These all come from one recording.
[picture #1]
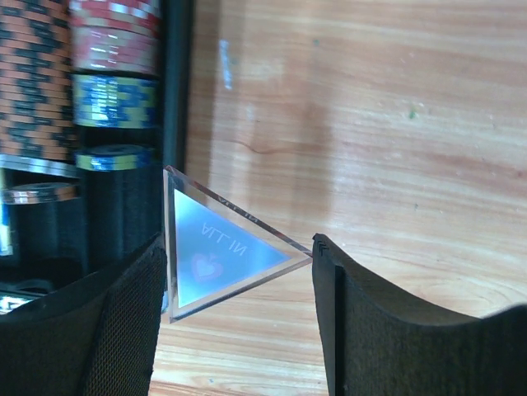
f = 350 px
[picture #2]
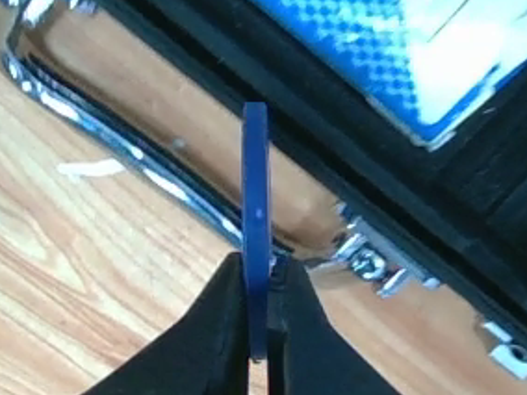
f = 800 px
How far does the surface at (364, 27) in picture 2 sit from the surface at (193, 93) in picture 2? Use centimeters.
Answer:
Approximately 5.5 cm.
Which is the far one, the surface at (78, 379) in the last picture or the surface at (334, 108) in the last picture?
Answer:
The surface at (78, 379) in the last picture.
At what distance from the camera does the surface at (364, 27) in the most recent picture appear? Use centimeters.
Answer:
Approximately 17.5 cm.
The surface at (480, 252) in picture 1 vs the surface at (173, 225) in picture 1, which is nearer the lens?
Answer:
The surface at (173, 225) in picture 1.
